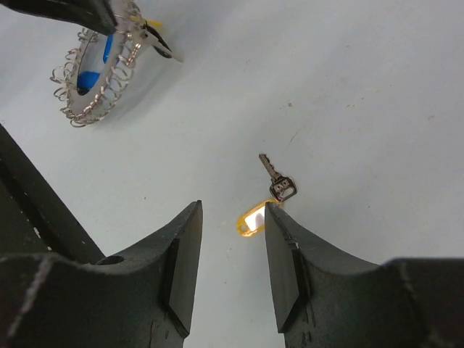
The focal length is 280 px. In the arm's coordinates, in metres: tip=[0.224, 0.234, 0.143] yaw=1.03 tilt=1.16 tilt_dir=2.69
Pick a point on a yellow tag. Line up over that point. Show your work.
Yellow tag: pixel (250, 224)
Spot straight below the gripper: (260, 227)
Error right in the image ≈ -0.009 m
Error up in the image ≈ 0.003 m
Image right, in the arm's axes = (cos(yaw), sin(yaw)) = (cos(1.03), sin(1.03)) = (0.515, 0.857)
Image up, in the arm's axes = (-sin(yaw), cos(yaw)) = (-0.857, 0.515)
Move = error right · image right + error up · image up = -0.009 · (0.515, 0.857) + 0.003 · (-0.857, 0.515) = (-0.007, -0.006) m
Goal = tip + move = (0.224, 0.234) + (-0.007, -0.006) = (0.217, 0.228) m
Length of the move = √((-0.007)² + (-0.006)²) = 0.009 m
Lined up to begin with (within 0.02 m)? 0.009 < 0.02, so yes
